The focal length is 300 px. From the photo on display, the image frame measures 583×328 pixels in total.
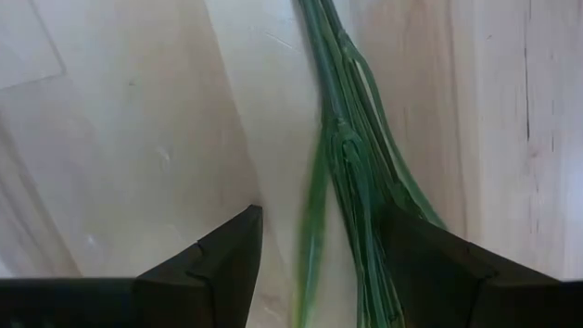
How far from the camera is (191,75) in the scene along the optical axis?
8.7 centimetres

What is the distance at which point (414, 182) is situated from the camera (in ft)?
0.370

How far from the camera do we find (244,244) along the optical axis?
8.0 centimetres

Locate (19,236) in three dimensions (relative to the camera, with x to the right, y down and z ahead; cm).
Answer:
(-8.3, 2.2, 9.1)

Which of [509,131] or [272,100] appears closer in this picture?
[272,100]

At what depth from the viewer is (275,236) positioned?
4.26 inches

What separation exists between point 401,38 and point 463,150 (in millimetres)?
49

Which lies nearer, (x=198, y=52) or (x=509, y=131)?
(x=198, y=52)

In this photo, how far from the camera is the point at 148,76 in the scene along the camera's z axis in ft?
0.279

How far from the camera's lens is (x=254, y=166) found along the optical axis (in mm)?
99

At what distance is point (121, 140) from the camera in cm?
8.9

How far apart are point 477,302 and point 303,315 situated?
0.259ft

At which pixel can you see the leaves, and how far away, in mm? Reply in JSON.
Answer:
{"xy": [394, 196], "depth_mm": 112}

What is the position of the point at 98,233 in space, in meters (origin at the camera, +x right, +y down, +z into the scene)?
(-0.062, 0.022, 0.096)

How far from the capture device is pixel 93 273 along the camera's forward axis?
99mm

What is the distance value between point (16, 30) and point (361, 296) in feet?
0.463

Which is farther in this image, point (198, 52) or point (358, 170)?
point (358, 170)
